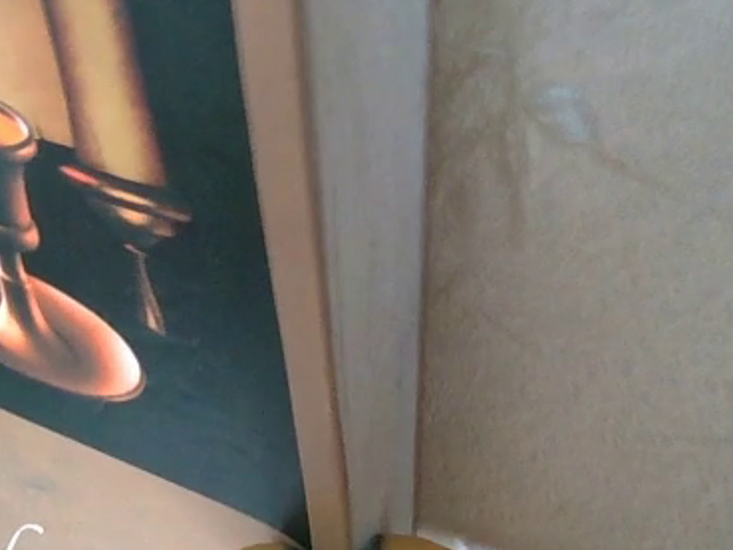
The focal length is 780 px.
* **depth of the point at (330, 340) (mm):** 70
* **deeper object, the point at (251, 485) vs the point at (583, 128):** point at (251, 485)
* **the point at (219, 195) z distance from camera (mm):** 69
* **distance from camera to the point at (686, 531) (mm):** 73
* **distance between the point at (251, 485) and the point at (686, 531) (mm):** 45
